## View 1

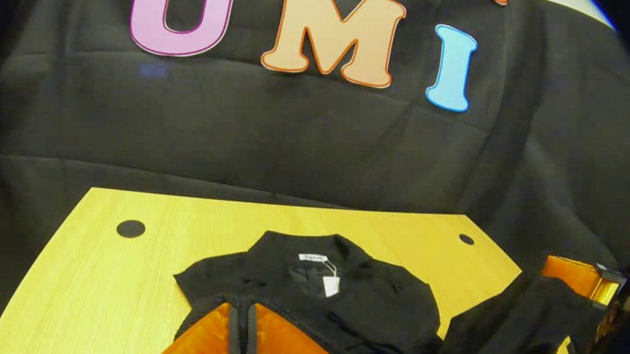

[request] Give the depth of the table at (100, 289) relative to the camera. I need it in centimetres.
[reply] ~24.9cm
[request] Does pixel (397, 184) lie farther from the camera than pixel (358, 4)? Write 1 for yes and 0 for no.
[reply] 1
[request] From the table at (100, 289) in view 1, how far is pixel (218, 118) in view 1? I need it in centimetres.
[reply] ~48.9cm
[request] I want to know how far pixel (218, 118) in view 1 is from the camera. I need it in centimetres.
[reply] ~60.6cm
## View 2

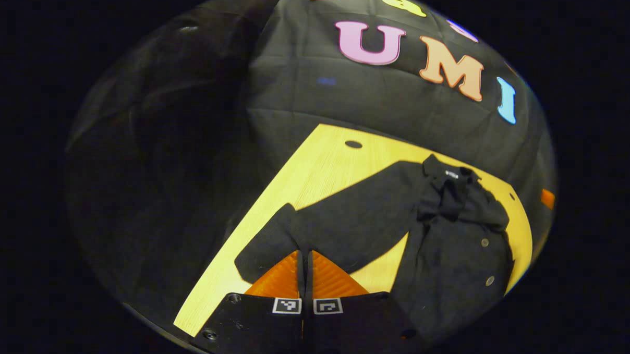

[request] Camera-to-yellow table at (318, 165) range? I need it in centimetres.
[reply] ~35.4cm
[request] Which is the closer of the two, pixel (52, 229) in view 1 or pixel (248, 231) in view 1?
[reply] pixel (248, 231) in view 1
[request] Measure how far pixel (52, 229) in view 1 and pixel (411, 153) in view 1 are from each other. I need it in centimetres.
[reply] ~117.2cm
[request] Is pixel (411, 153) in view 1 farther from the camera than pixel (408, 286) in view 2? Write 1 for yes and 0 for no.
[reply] 1
